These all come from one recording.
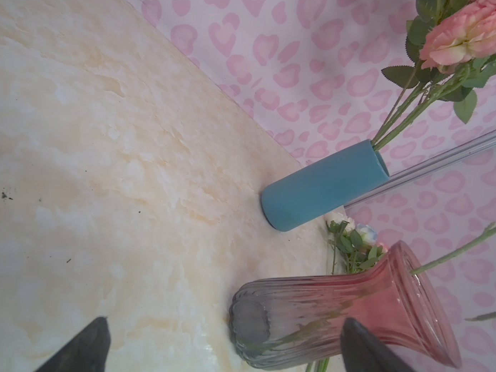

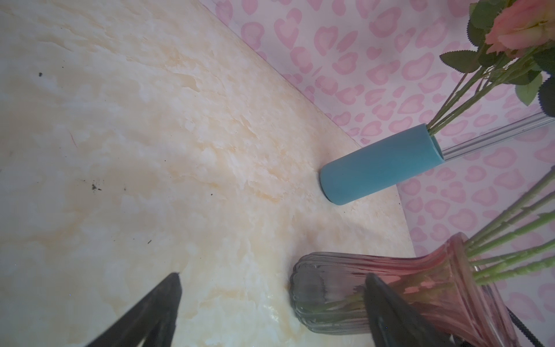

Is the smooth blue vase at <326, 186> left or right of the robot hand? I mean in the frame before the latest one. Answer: right
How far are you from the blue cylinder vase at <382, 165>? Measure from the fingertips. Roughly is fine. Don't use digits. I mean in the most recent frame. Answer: thirty-five centimetres
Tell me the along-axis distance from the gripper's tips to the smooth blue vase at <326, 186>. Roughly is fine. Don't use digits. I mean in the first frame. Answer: thirty-one centimetres
